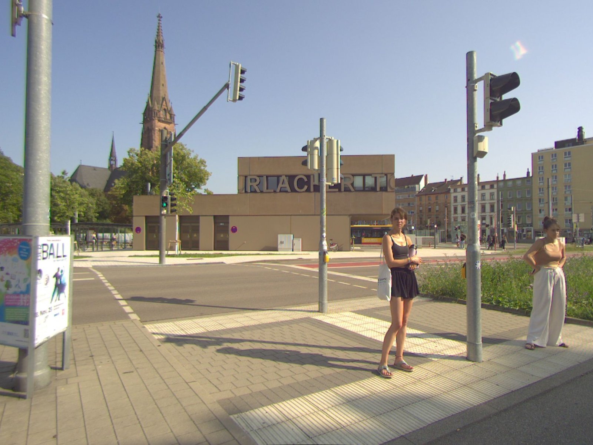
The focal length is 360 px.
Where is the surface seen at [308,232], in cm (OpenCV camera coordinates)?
(104, 81, 2976)

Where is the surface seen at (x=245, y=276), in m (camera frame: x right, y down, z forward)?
(-1.55, 1.61, 11.31)

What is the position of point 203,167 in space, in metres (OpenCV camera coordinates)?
(-19.23, -10.96, 76.62)

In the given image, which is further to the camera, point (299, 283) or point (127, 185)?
point (127, 185)

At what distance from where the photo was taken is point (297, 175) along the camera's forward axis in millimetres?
30062

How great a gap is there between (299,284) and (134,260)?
1077cm

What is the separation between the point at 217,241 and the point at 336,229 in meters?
10.1

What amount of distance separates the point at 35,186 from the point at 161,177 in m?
15.1

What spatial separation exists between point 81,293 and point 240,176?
2295 centimetres

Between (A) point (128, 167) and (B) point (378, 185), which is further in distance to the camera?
(A) point (128, 167)

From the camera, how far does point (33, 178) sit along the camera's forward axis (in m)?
3.20

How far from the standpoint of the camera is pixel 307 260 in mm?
17263

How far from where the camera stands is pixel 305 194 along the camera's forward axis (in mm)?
29839

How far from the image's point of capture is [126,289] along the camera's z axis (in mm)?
8579

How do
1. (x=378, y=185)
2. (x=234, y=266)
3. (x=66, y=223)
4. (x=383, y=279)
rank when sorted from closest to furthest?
(x=383, y=279) < (x=234, y=266) < (x=66, y=223) < (x=378, y=185)

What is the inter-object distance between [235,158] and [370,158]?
434 inches

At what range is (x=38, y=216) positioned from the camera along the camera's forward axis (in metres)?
3.23

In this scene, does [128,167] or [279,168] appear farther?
[128,167]

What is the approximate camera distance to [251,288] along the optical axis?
9.30 metres

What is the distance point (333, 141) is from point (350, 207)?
22820 millimetres

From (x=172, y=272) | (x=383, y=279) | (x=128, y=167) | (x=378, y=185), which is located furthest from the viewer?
(x=128, y=167)

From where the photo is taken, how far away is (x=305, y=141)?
6985 millimetres

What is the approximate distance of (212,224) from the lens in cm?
3097
